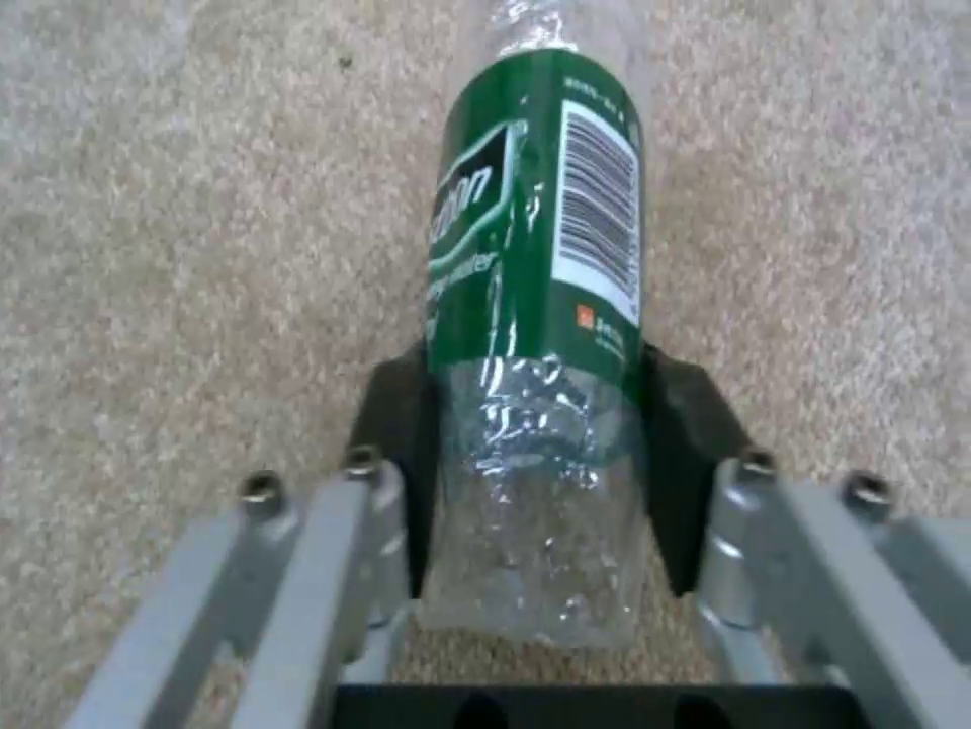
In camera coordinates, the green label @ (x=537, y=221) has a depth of 10cm.
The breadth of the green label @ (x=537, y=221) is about 5cm.
